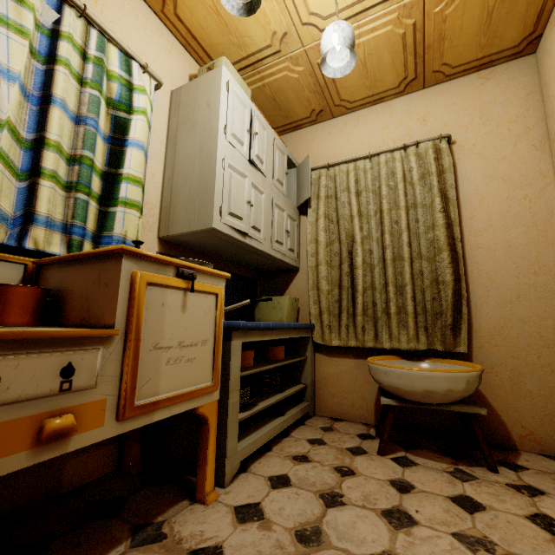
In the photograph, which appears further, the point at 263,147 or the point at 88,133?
the point at 263,147

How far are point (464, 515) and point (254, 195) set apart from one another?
208cm

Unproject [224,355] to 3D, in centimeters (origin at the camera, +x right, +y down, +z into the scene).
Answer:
(-28, 42, 148)

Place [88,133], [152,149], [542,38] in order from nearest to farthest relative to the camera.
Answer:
1. [88,133]
2. [152,149]
3. [542,38]

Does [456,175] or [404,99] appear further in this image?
[404,99]

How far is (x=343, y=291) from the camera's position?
2482mm

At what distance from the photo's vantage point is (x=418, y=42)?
83.0 inches

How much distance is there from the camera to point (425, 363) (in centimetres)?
215

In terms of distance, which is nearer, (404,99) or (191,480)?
(191,480)

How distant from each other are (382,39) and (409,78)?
1.59ft

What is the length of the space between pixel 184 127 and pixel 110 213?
2.77 ft

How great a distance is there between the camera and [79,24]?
1.41 meters

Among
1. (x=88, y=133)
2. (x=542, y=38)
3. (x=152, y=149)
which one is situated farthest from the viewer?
(x=542, y=38)

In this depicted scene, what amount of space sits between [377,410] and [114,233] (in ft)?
7.54

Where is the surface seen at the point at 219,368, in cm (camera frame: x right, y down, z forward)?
(-28, 44, 135)

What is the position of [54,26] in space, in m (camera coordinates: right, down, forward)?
(-1.08, -1.21, 1.34)

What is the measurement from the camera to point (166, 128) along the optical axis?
1972mm

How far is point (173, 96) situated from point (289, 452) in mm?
2569

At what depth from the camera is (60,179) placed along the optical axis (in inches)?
51.7

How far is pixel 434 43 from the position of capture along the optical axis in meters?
2.11

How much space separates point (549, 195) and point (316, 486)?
2471 millimetres

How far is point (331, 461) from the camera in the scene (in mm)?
1649

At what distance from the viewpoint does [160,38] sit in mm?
1978
